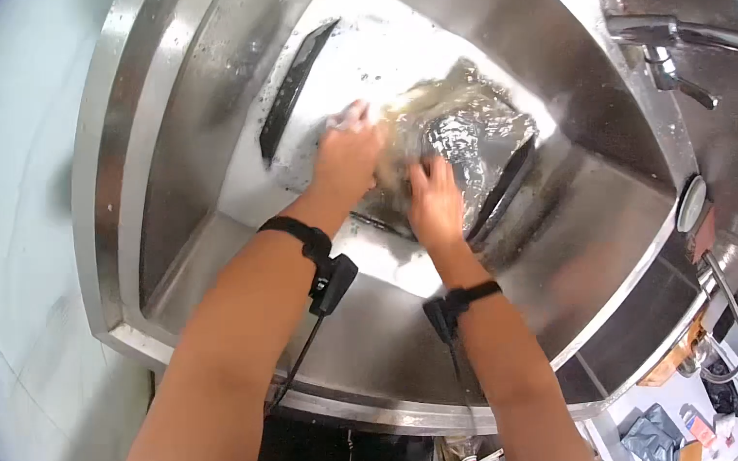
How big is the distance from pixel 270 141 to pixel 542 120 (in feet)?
1.457

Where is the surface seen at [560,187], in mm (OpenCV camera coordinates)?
(358, -83, 475)

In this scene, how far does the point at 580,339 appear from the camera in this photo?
31.6 centimetres

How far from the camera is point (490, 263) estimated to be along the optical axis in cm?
56.7

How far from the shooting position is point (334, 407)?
1.042 feet

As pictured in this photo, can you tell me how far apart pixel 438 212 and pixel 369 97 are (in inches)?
7.48

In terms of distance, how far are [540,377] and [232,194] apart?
1.535 feet

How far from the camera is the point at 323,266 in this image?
29.8cm

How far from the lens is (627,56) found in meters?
0.147

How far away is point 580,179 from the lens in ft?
1.519

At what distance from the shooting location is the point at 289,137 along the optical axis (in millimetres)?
417

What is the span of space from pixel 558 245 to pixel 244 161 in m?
0.610

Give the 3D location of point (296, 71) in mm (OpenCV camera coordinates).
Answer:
(-102, -216, 359)

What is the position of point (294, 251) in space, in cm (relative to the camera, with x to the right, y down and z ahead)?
(-6.9, 2.0, 26.9)

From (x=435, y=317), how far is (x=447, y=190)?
18.4 centimetres

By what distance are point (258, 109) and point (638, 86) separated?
45.9cm

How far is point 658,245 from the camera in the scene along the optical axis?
9.91 inches

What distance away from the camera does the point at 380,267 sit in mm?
538
